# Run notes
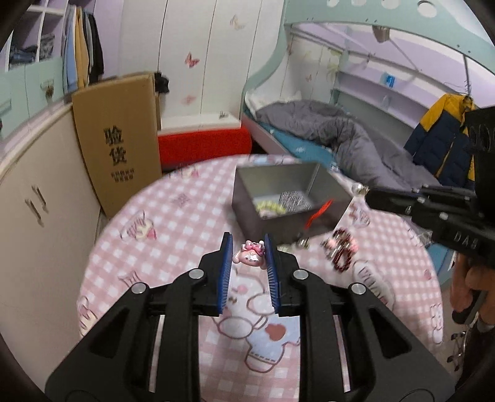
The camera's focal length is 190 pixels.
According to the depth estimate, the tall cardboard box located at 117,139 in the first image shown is 78.2 cm from the camera.
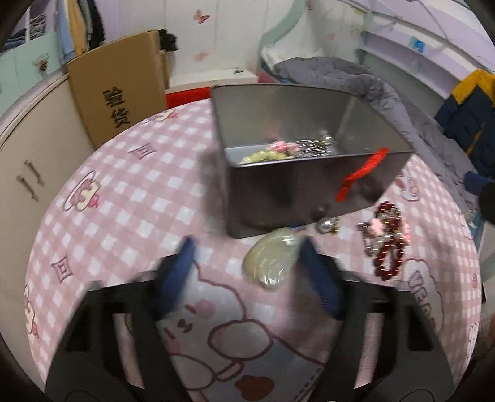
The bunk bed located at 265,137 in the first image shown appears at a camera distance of 138.1 cm.
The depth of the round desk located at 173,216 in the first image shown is 25.5 cm.
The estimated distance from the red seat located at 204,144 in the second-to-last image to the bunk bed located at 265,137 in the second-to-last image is 46.9 cm.
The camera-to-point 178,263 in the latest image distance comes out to 8.4 cm.
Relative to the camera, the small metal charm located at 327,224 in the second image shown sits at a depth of 13.3 cm.
